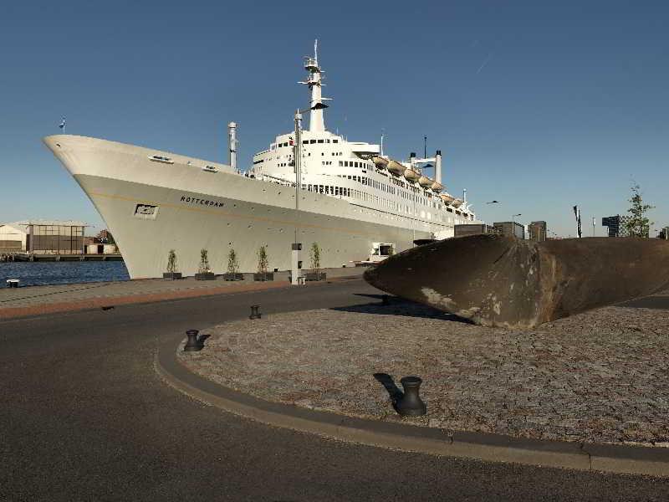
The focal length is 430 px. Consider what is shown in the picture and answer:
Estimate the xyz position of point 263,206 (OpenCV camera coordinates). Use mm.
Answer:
(-5343, -3344, 32406)

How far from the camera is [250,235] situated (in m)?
33.0

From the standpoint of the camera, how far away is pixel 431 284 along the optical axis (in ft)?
30.5

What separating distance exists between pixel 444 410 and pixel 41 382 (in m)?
6.03

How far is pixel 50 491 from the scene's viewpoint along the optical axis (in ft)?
11.5

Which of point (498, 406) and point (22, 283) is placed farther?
point (22, 283)

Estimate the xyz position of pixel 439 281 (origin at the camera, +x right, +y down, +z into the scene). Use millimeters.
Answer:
(2231, 649, 9219)

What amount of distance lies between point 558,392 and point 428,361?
86.1 inches

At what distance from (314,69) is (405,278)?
45767mm

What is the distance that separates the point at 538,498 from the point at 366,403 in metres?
2.23

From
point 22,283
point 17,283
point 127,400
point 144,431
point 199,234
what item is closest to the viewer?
point 144,431

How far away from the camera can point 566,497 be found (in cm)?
338

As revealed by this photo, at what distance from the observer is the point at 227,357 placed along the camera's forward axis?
7.71m

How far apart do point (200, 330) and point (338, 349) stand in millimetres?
4355

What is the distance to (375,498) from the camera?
3393 mm

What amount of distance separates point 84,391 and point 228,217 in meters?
25.2

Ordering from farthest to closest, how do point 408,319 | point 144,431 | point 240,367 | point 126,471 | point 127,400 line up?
point 408,319 → point 240,367 → point 127,400 → point 144,431 → point 126,471

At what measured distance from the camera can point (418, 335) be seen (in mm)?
9828

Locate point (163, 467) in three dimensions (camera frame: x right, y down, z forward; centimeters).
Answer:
(-155, 196, 393)

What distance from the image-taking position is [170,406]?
5.58m

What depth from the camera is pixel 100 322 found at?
12719 mm

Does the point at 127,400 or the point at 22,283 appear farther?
the point at 22,283

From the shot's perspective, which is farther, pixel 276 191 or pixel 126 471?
pixel 276 191
